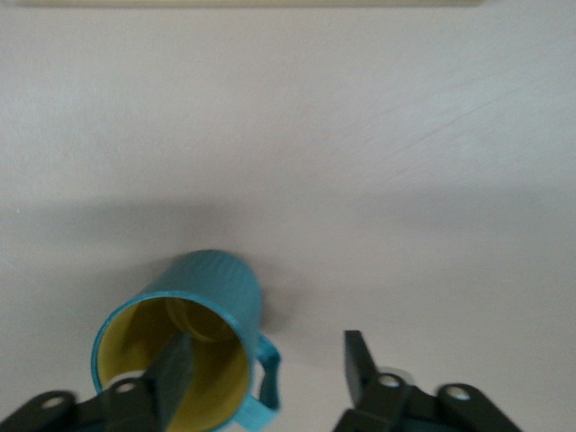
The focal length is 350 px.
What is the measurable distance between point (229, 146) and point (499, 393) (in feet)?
0.943

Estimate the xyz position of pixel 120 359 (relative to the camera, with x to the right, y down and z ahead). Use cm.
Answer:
(-9.4, 7.9, 19.1)

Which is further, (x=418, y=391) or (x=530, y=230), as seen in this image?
(x=530, y=230)

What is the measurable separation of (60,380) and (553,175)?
1.378 ft

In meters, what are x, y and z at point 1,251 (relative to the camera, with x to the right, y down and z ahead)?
(-0.224, 0.027, 0.268)

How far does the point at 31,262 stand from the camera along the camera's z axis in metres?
0.269

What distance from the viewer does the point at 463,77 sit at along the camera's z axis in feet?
0.818

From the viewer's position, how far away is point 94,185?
0.846 ft

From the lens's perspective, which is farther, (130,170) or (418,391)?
(130,170)

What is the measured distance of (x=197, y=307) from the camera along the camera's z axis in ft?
0.841

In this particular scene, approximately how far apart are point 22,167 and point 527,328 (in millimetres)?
406

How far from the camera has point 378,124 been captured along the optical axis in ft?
0.834

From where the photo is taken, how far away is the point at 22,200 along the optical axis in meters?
0.261

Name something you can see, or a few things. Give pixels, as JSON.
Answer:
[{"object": "cup", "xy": [193, 337]}]

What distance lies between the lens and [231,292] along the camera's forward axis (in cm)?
20.0

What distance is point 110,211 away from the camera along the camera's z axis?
0.260 meters

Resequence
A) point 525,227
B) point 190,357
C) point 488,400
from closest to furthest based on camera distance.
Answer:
point 488,400, point 190,357, point 525,227

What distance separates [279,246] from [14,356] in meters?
0.237
